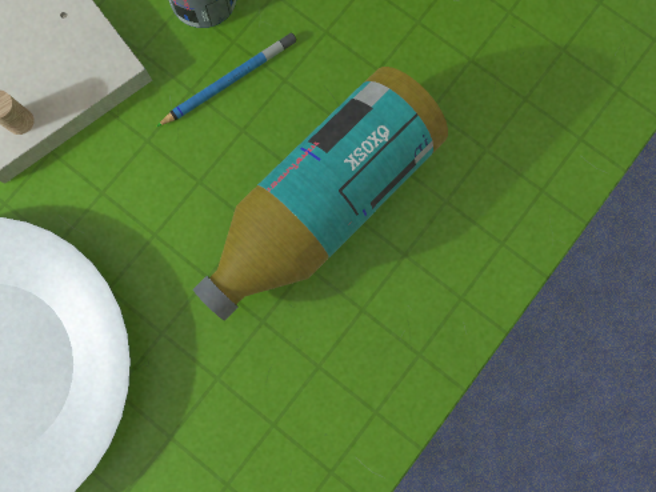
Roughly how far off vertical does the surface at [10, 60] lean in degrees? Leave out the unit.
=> 90
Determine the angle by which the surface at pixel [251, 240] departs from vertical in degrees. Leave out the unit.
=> 59
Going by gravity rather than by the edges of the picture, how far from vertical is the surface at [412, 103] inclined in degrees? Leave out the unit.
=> 81
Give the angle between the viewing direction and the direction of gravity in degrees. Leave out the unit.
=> 10
